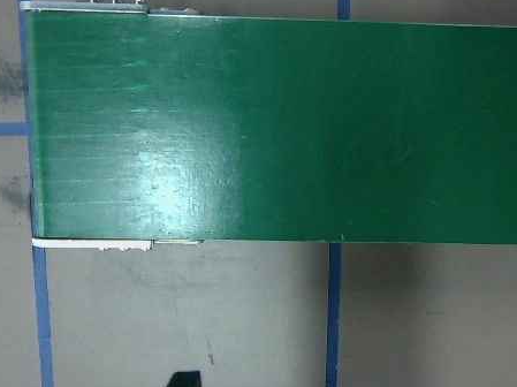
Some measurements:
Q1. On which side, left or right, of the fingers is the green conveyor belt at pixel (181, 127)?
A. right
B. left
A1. B.

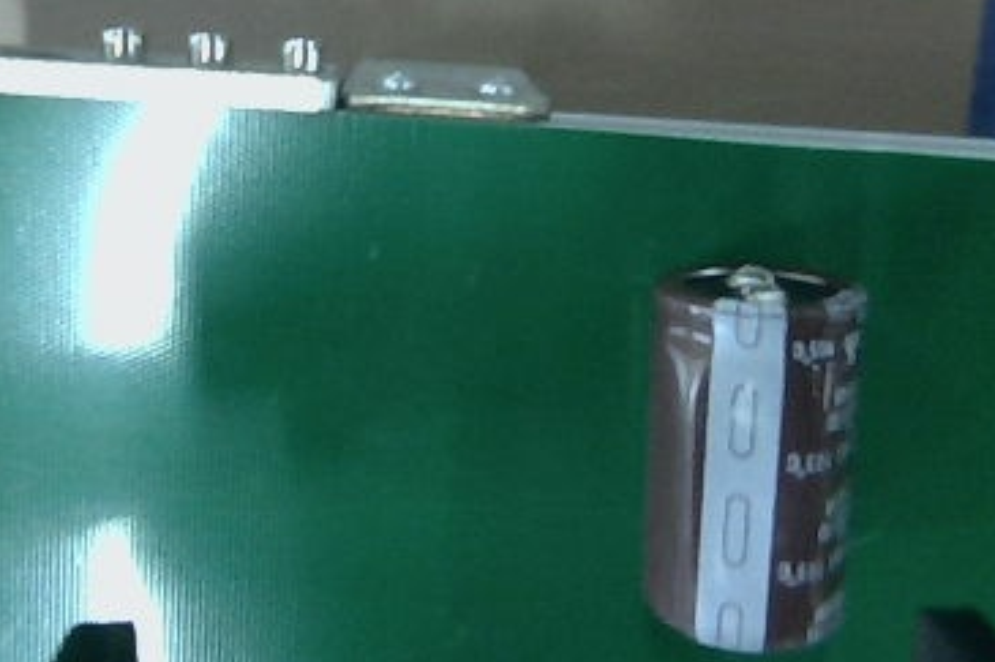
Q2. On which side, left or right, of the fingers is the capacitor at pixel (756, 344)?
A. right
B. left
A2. A.

